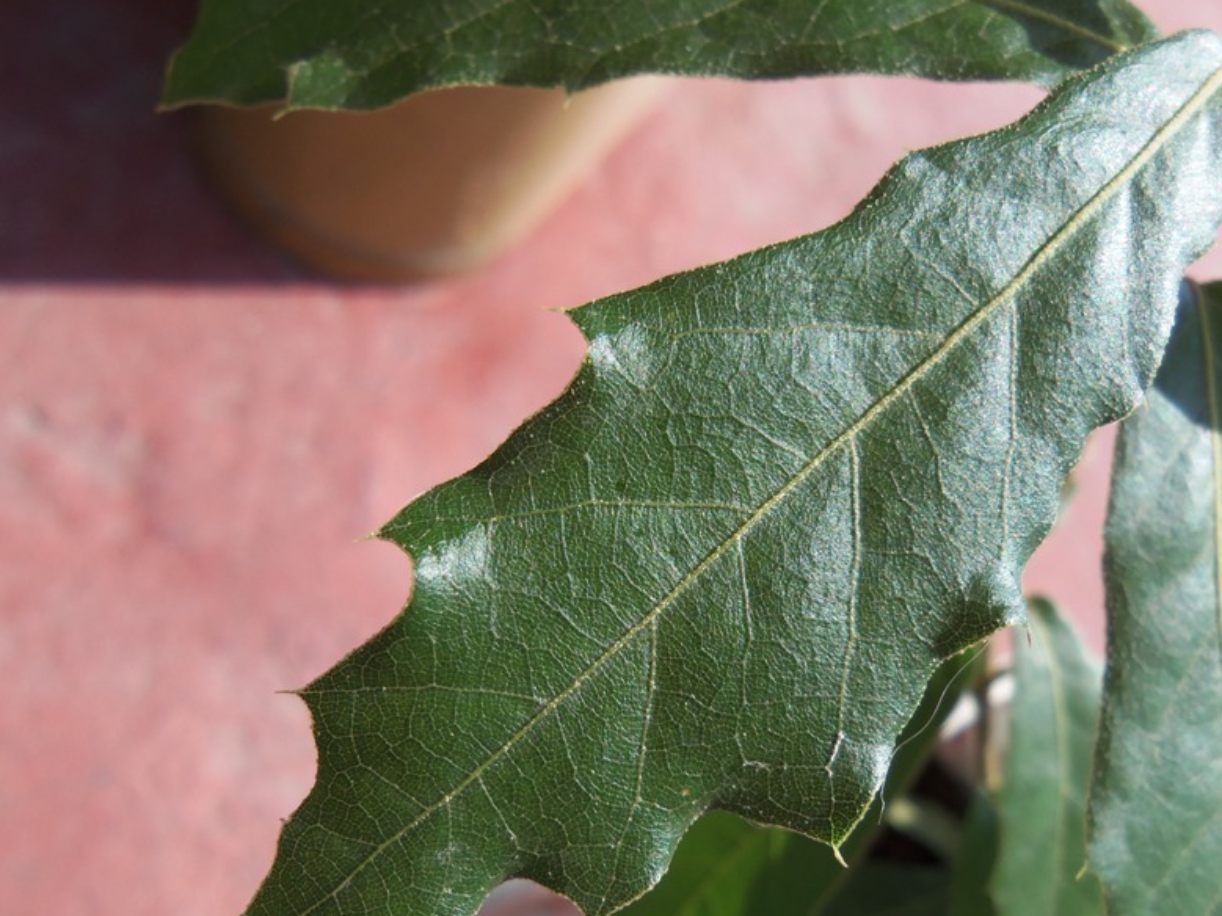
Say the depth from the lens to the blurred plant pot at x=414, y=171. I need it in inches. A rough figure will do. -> ~27 inches
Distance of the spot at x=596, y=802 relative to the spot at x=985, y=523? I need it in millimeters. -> ~77 millimeters
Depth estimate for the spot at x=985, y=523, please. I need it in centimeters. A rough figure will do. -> ~34 centimeters
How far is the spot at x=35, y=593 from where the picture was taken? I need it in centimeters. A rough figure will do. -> ~68 centimeters
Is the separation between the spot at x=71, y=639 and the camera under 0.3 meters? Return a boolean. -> false
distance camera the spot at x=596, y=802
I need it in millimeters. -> ~329 millimeters
